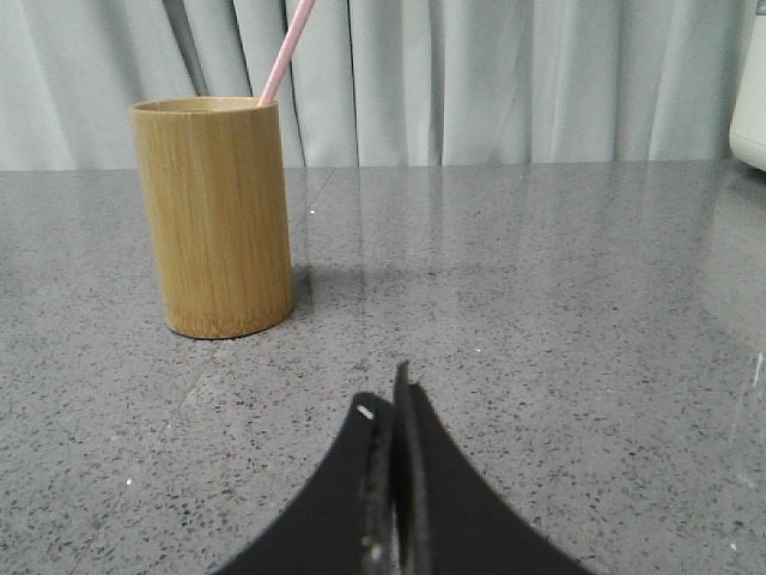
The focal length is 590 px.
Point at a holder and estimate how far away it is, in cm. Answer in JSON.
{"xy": [218, 216], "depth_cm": 32.1}
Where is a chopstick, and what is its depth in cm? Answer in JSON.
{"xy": [287, 52], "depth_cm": 33.0}
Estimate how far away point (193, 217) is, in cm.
31.9
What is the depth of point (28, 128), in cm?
78.1
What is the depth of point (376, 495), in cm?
7.8
